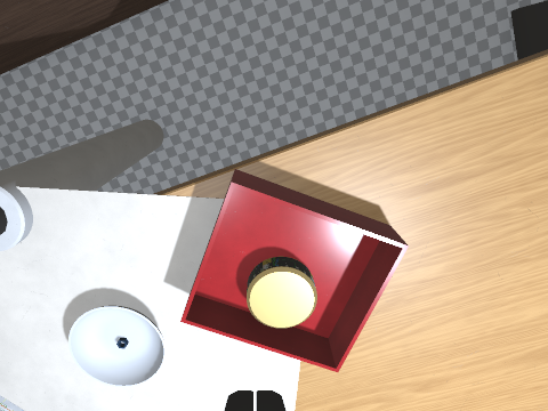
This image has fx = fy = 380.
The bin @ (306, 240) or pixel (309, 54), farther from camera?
pixel (309, 54)
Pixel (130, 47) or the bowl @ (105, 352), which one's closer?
bowl @ (105, 352)
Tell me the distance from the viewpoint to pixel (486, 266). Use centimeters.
49
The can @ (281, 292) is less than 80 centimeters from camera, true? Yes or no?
Yes.
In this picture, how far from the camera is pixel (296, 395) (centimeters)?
54
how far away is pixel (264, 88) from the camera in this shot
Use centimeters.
104
